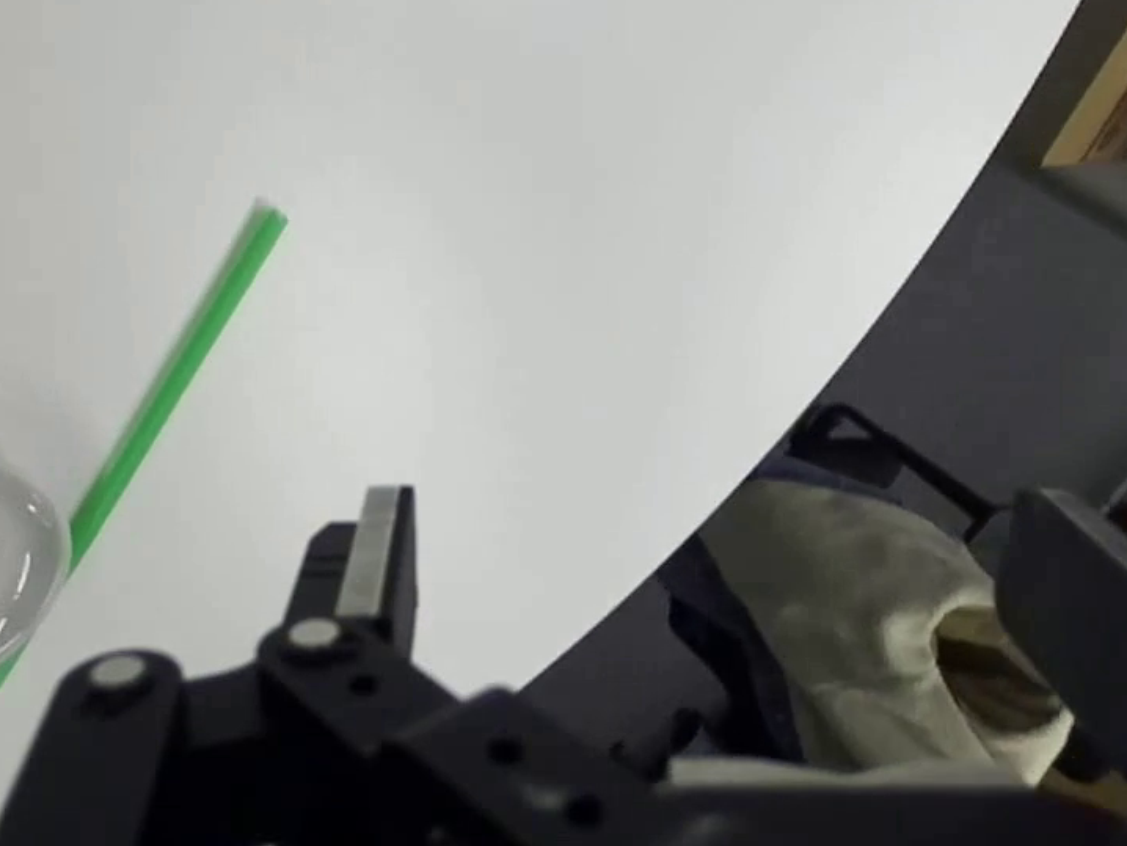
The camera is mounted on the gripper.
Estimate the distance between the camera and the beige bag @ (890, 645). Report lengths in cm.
The camera is 141.0 cm from the beige bag @ (890, 645).
